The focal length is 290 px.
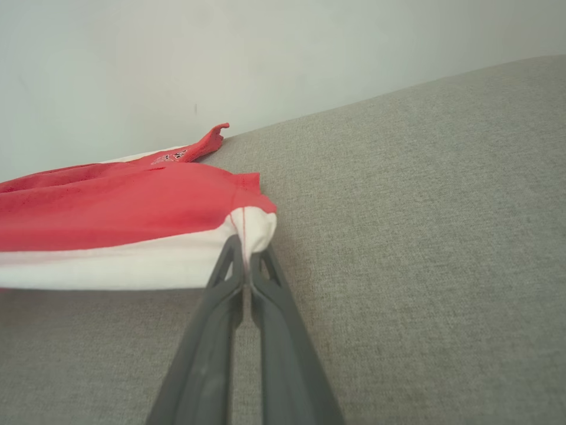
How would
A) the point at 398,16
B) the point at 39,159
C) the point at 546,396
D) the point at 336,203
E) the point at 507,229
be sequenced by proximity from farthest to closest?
the point at 39,159 → the point at 398,16 → the point at 336,203 → the point at 507,229 → the point at 546,396

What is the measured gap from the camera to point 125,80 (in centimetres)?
47.2

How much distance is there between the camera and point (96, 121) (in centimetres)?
51.4

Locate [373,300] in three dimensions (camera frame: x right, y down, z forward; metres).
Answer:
(0.045, 0.044, 0.145)

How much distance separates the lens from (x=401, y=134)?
0.25 metres

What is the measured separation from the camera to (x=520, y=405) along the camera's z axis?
0.10m

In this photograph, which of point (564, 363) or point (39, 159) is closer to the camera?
point (564, 363)

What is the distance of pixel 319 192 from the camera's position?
0.22 m

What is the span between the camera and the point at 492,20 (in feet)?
1.40

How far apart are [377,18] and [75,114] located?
0.52m

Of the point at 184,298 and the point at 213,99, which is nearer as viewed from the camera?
the point at 184,298

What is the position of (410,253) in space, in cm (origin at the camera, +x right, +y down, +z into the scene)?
(6.9, 2.2, 16.0)

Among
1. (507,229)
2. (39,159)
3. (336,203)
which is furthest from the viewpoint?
(39,159)

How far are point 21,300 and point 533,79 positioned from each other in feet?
1.61

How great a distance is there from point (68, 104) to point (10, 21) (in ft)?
0.45

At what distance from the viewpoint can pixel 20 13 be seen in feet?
1.33

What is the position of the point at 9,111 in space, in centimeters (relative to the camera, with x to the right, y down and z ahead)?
(-51.0, -19.2, 49.7)

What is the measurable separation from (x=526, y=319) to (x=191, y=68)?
19.82 inches

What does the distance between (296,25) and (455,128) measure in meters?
0.30

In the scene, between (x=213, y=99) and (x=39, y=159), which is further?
(x=39, y=159)

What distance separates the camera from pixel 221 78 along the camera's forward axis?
0.47 meters

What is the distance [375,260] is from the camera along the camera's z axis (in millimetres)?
162

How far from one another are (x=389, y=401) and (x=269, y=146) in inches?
9.50
